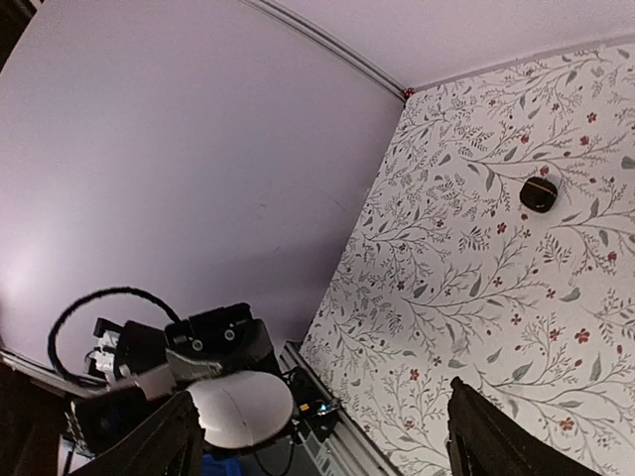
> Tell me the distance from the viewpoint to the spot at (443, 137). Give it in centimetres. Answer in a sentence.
Seen from the camera, the spot at (443, 137) lies at a depth of 62.6 cm.
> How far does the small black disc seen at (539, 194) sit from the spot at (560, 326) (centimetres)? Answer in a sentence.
Measured point to point, the spot at (560, 326) and the small black disc seen at (539, 194) are 16.9 cm apart.
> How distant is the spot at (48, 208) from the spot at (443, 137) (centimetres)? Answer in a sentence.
The distance separating the spot at (443, 137) and the spot at (48, 208) is roughly 84.9 cm.
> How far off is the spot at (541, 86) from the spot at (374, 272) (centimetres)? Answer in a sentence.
The distance of the spot at (374, 272) from the spot at (541, 86) is about 46.2 cm.
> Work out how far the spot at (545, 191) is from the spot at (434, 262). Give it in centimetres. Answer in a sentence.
The Euclidean distance from the spot at (545, 191) to the spot at (434, 262) measures 21.6 cm.
